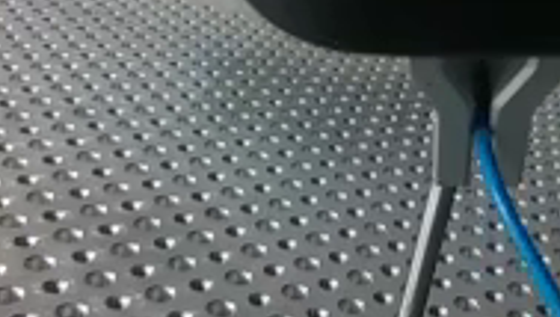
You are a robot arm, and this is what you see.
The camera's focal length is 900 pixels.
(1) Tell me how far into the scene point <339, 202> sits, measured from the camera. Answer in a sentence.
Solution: The scene depth at point <339, 202> is 37.9 centimeters.
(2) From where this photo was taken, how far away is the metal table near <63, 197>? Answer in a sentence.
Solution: Measured from the camera, the metal table near <63, 197> is 34.9 centimeters away.
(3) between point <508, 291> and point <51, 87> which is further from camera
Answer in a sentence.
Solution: Of point <508, 291> and point <51, 87>, the camera is farther from point <51, 87>.
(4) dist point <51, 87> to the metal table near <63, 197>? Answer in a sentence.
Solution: Measured in 3D, the distance from point <51, 87> to the metal table near <63, 197> is 10.9 centimeters.
